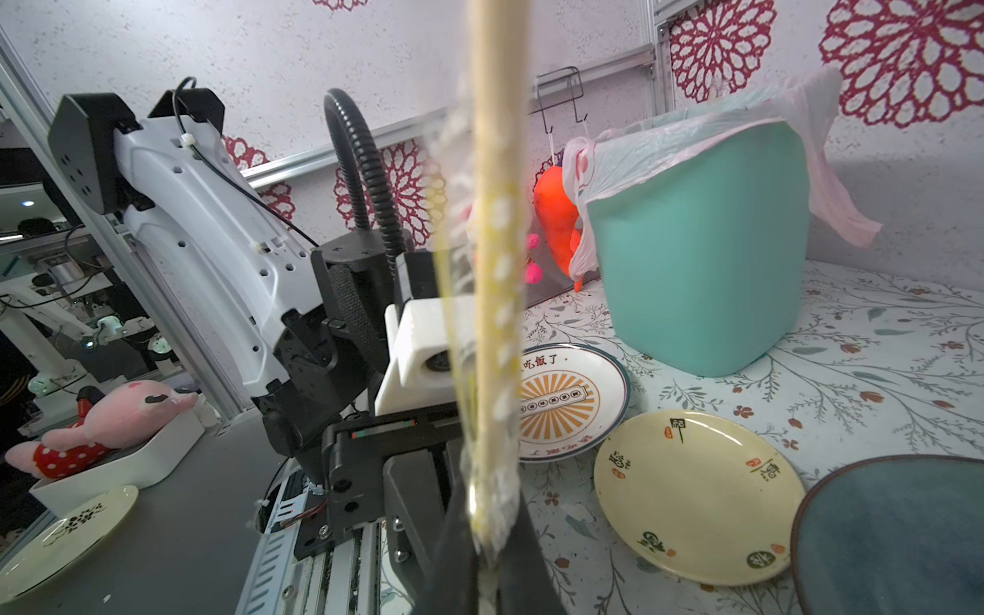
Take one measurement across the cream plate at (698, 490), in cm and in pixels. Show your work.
Actual size ≈ 14.4 cm
Opposite edges: (678, 575), (713, 416)
Size in pixels = √((713 − 678)² + (575 − 416)²) = 163 px
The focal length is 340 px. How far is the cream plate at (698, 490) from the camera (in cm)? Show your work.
Distance = focal length × actual size ÷ size in pixels = 340 × 14.4 ÷ 163 = 30.0 cm
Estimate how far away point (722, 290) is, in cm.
34.7
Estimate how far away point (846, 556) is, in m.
0.216
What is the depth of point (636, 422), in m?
0.357
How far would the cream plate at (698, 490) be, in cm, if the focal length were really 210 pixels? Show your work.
Distance = focal length × actual size ÷ size in pixels = 210 × 14.4 ÷ 163 = 18.6 cm
